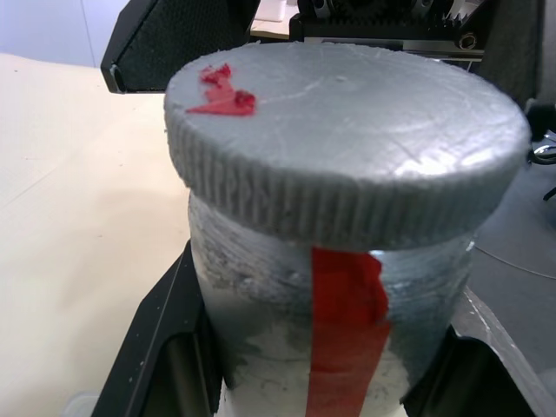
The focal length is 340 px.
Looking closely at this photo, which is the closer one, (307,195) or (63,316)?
(307,195)

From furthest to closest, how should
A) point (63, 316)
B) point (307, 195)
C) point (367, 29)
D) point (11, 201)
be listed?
1. point (11, 201)
2. point (63, 316)
3. point (367, 29)
4. point (307, 195)

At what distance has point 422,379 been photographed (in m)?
0.063

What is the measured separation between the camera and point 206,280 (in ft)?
0.190

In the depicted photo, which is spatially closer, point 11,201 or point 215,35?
point 215,35

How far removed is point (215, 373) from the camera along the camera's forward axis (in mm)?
67

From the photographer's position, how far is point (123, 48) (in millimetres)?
65

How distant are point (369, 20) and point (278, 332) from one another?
9.2 cm

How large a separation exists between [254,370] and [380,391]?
0.075 ft

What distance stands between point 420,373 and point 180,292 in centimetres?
4.7

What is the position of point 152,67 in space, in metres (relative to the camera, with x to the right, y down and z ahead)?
(-0.026, -0.030, 0.070)

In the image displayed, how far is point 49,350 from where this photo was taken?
0.193 m

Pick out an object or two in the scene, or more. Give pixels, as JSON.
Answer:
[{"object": "grey ribbed lid", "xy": [347, 147]}]

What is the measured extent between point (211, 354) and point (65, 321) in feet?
0.629

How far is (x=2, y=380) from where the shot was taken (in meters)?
0.178

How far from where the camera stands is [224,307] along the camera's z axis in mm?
57

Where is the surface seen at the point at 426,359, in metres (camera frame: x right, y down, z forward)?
(0.026, 0.027, 0.060)

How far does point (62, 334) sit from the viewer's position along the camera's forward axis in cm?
20.1
